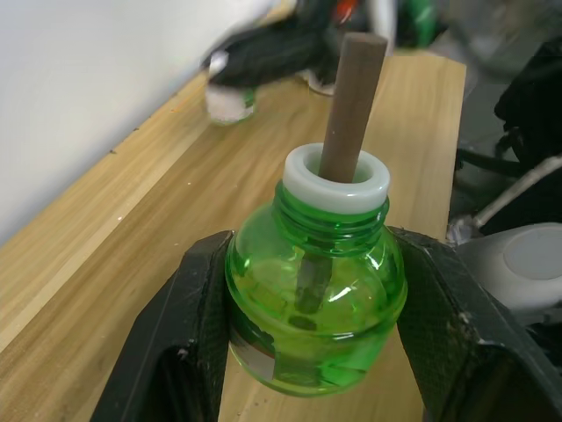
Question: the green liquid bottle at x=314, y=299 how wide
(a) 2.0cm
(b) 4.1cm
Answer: (b) 4.1cm

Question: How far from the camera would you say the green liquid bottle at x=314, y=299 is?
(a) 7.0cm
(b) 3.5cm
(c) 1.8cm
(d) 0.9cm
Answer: (a) 7.0cm

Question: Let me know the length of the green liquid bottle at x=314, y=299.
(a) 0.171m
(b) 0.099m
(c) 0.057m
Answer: (c) 0.057m

